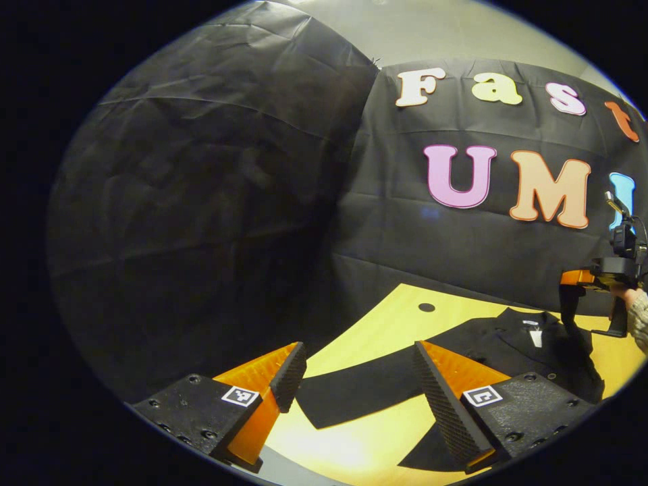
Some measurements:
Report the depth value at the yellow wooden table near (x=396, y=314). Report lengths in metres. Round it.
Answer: 0.50 metres
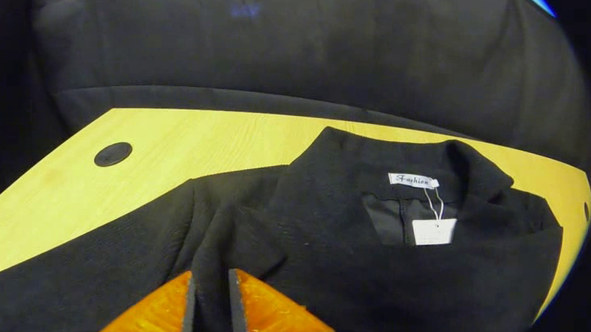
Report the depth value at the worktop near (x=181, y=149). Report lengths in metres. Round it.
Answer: 0.26 metres
